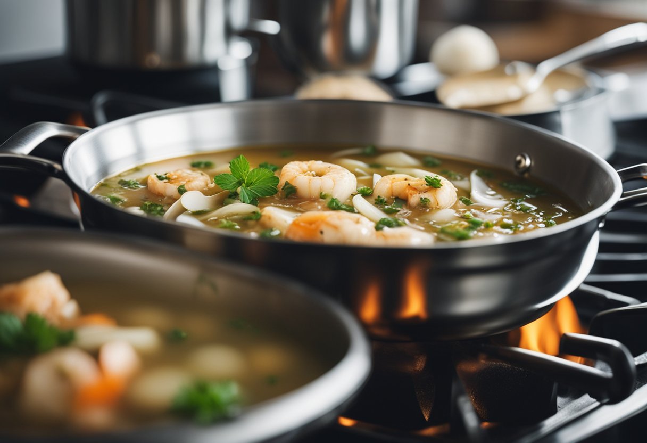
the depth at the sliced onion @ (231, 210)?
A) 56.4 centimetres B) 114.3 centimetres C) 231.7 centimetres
A
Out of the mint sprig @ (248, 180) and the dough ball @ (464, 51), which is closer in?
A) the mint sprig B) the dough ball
A
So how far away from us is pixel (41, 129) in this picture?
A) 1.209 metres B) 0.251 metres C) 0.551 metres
C
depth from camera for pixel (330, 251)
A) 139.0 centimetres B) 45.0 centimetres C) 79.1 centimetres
B
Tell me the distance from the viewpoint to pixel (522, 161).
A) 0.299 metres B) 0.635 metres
B
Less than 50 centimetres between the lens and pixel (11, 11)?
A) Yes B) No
B
